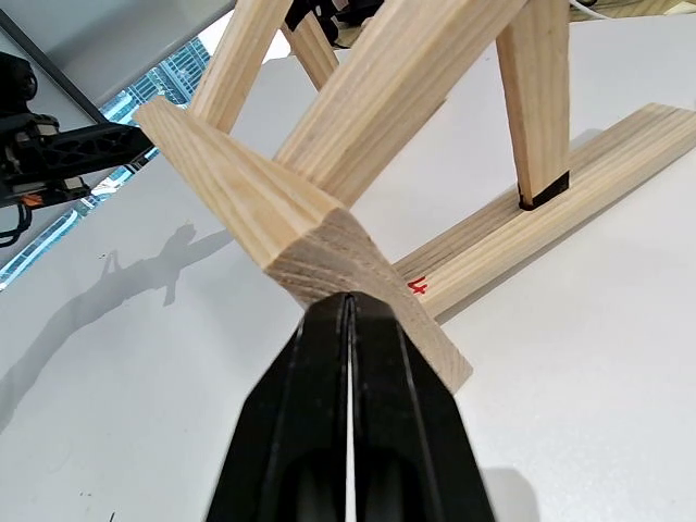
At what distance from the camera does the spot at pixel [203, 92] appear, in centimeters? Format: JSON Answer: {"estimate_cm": 22.5}
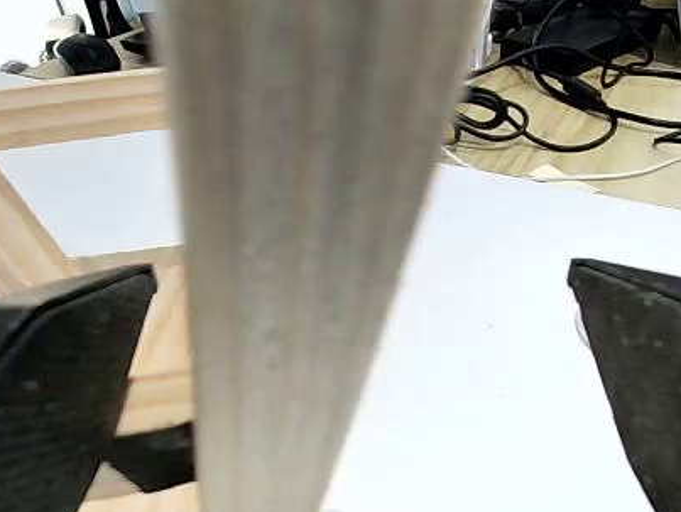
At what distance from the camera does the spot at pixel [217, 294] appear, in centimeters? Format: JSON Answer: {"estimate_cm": 6.5}
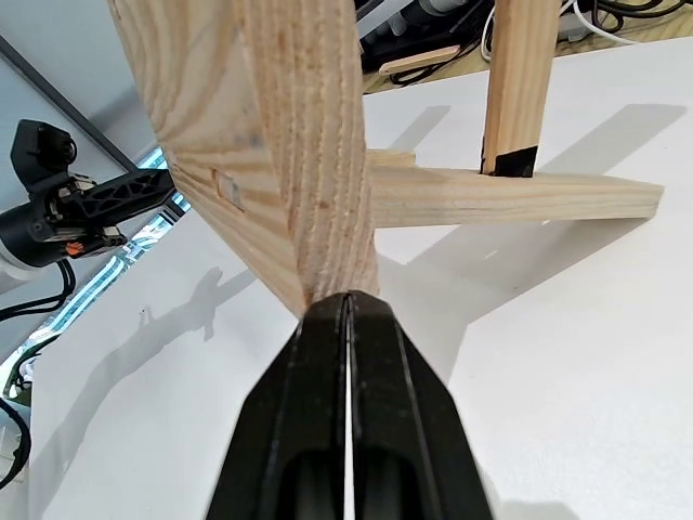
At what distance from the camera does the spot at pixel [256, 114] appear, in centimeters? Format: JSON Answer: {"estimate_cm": 8.0}
